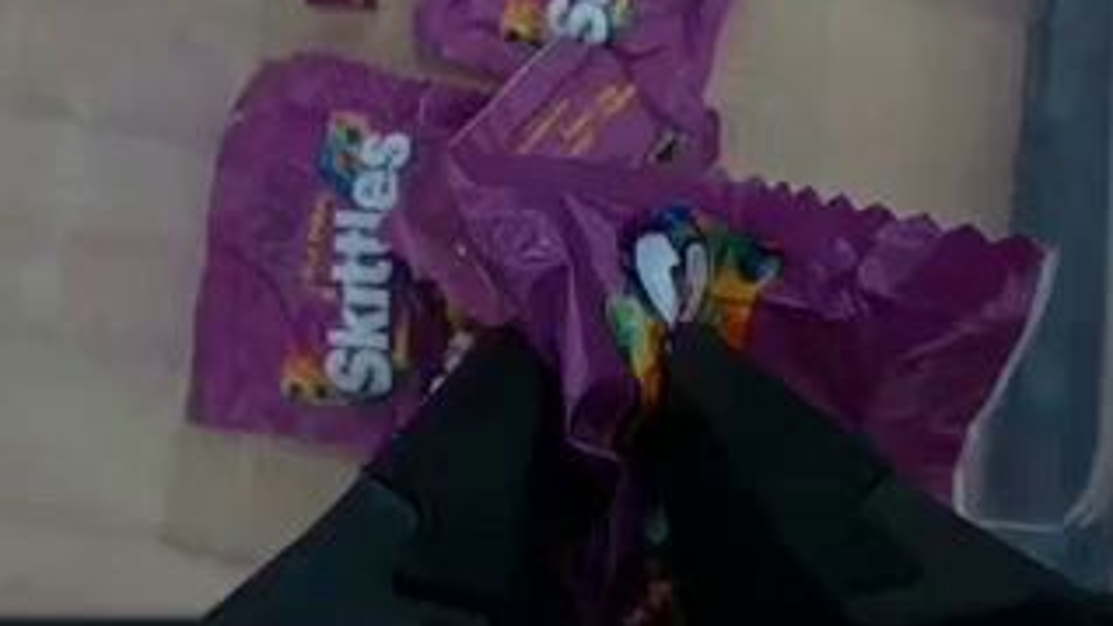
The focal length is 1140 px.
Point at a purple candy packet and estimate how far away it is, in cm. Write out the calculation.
Position in the image: (320, 330)
Endpoints: (314, 440), (358, 65)
Size in pixels = sqrt((358 - 314)^2 + (440 - 65)^2) = 378 px
Physical size ≈ 8.5 cm
Distance from the camera = focal length * physical size / size in pixels = 1140 * 8.5 / 378 = 25.6 cm
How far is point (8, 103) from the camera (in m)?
0.272
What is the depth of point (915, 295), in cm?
10.7
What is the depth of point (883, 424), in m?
0.107
